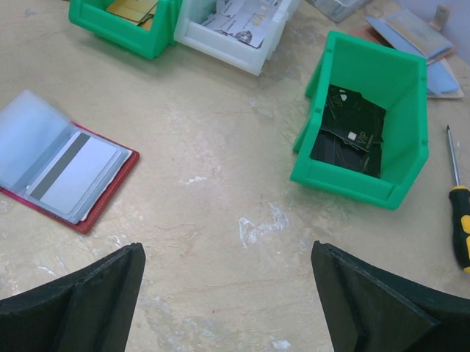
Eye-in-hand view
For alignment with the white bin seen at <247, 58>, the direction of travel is right.
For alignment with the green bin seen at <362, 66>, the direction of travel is right.
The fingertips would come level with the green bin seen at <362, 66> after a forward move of 0.29 m.
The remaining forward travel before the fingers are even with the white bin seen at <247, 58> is 0.30 m.
